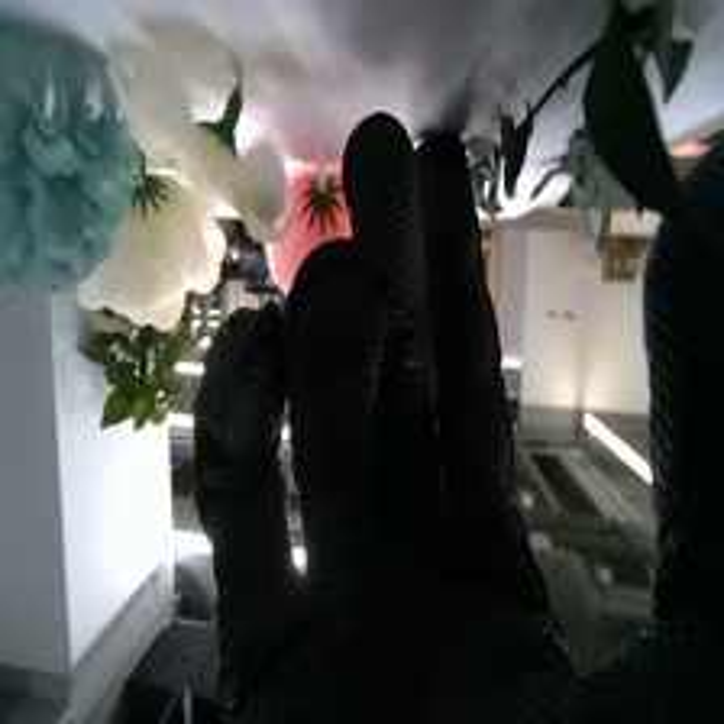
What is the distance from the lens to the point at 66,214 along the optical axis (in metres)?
0.095

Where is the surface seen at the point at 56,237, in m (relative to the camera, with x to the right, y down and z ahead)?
(-0.080, -0.018, 0.094)

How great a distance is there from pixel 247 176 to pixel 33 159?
52mm

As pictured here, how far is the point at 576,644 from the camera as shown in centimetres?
275.1

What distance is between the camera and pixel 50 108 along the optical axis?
0.090 meters

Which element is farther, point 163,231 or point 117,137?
point 163,231

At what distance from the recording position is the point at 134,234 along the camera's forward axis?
16.0cm

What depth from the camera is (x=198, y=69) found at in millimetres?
91

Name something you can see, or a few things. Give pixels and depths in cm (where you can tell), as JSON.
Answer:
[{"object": "large pale blue flower", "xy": [56, 163], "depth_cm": 9.2}, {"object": "pink flower", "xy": [311, 234]}]

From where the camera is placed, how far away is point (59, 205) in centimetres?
9.4

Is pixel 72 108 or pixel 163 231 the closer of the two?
pixel 72 108

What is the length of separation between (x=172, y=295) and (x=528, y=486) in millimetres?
4358

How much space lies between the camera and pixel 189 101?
9.2 cm

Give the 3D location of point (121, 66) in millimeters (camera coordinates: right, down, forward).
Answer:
(-62, -42, 91)

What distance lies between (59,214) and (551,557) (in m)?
3.826

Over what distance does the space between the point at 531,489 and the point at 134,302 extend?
432.2cm

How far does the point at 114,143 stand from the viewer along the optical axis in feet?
0.324
